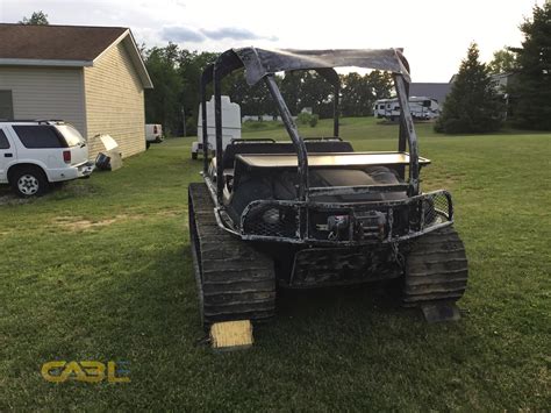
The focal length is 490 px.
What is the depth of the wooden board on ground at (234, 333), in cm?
365.1
